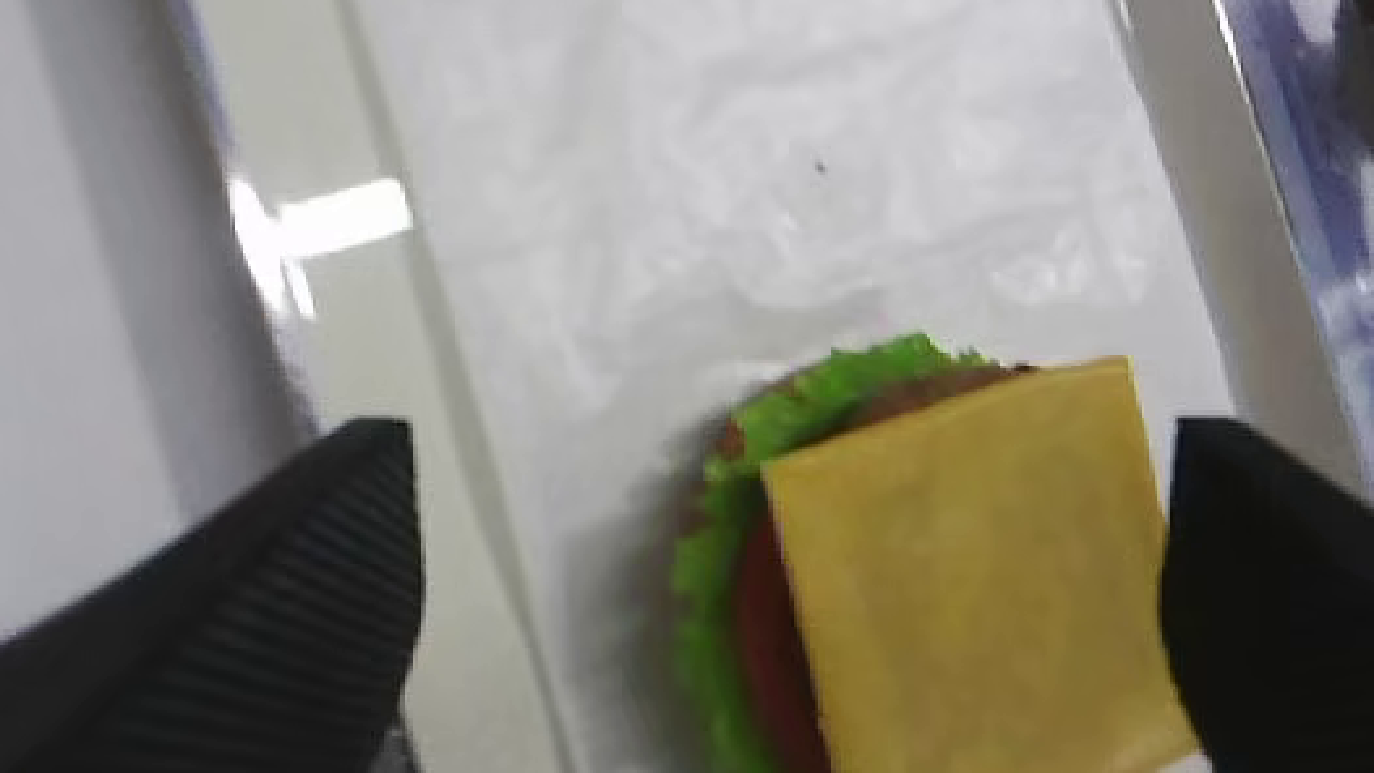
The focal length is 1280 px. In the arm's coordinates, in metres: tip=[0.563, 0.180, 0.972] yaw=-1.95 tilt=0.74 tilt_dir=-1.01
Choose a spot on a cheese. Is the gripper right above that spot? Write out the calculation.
Cheese: pixel (973, 539)
Going straight down, the gripper lands at: (422, 494)
Gap right in the image ≈ 0.096 m
Gap up in the image ≈ -0.009 m
Image right, in the arm's axes = (cos(yaw), sin(yaw)) = (cos(-1.95), sin(-1.95)) = (-0.370, -0.929)
Image up, in the arm's axes = (-sin(yaw), cos(yaw)) = (0.929, -0.370)
Move = gap right · image right + gap up · image up = 0.096 · (-0.370, -0.929) + (-0.009) · (0.929, -0.370) = (-0.044, -0.086) m
Goal = tip + move = (0.563, 0.180) + (-0.044, -0.086) = (0.519, 0.094) m
Length of the move = √((-0.044)² + (-0.086)²) = 0.097 m
Lined up (within 0.02 m)? 0.097 ≥ 0.02, so no
